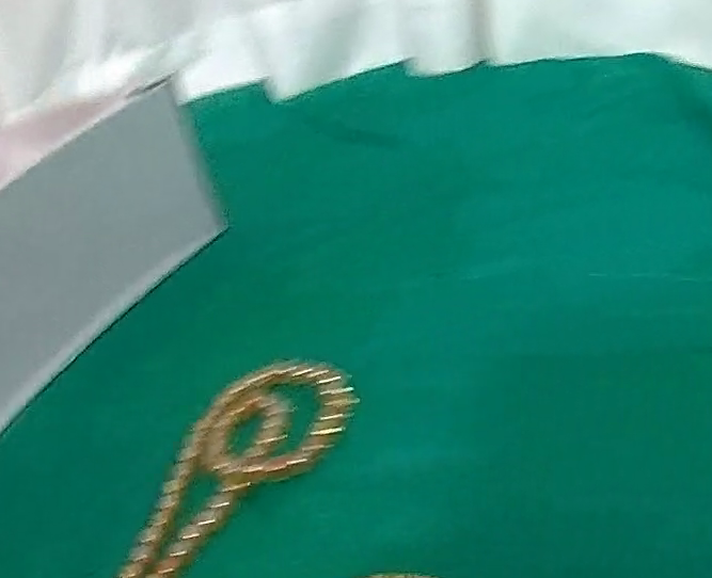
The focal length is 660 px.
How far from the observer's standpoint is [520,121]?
345 millimetres

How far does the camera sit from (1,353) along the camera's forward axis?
271 millimetres

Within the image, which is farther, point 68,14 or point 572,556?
point 68,14

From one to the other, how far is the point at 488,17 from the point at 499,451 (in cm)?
40.3

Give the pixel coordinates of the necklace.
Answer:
(202,526)

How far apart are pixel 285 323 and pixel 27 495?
0.114 meters

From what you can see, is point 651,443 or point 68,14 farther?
point 68,14

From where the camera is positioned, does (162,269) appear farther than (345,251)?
Yes

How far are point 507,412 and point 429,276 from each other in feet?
0.245

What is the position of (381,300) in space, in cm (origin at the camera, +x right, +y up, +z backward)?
(0.9, -0.4, -23.3)

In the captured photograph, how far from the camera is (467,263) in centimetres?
23.8

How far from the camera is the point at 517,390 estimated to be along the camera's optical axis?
0.591 feet

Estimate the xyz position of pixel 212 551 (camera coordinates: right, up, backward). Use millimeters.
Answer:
(-41, -68, -167)

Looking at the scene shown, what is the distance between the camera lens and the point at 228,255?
0.295 m

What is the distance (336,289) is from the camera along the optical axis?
247mm

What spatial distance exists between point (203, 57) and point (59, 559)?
0.503 meters

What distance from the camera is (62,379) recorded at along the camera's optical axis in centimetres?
26.4

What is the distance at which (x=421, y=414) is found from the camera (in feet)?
0.603
